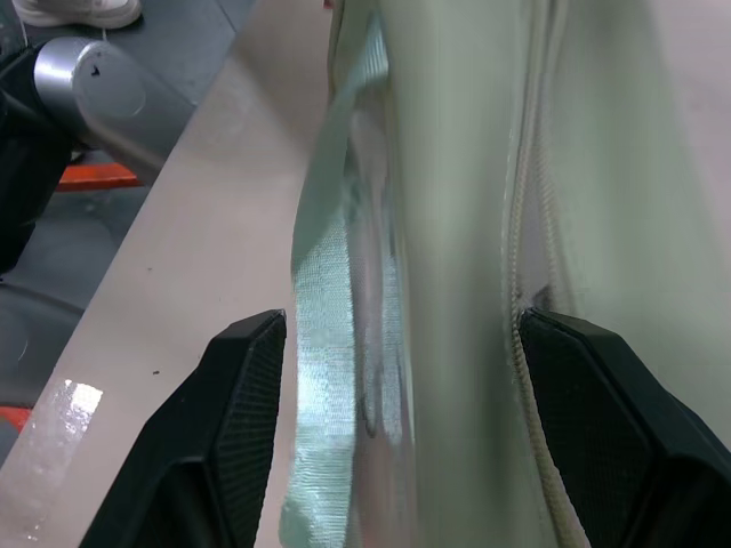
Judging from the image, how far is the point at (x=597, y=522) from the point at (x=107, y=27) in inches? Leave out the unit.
52.9
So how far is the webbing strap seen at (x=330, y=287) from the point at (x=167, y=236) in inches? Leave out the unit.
5.6
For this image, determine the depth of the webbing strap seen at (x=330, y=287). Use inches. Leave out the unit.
4.9
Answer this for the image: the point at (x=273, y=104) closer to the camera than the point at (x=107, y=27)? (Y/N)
Y
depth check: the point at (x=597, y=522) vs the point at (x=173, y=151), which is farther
point at (x=173, y=151)
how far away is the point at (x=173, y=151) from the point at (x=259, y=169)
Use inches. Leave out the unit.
1.9
